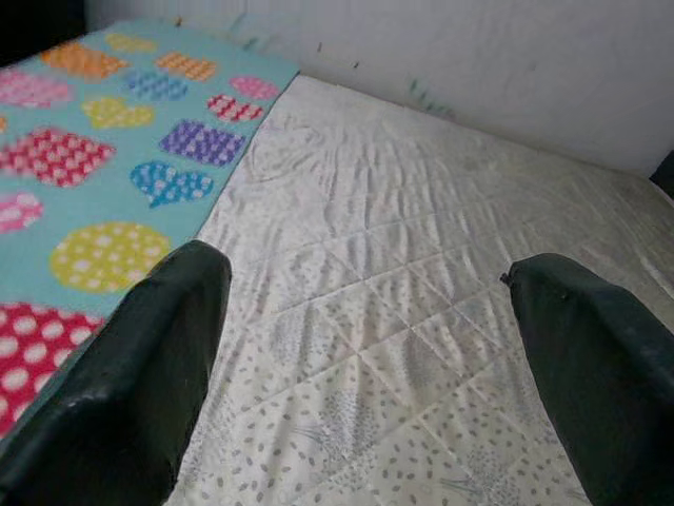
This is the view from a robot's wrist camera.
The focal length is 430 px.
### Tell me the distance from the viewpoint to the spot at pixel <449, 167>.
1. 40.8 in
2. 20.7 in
1

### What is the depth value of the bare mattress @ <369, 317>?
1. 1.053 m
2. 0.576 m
2

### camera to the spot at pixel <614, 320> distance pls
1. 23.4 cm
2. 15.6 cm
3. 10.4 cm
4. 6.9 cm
4

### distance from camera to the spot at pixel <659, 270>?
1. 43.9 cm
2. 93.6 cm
2

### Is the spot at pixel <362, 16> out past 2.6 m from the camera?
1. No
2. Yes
1

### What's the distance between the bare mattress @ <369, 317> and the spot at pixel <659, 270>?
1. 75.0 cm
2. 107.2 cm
1

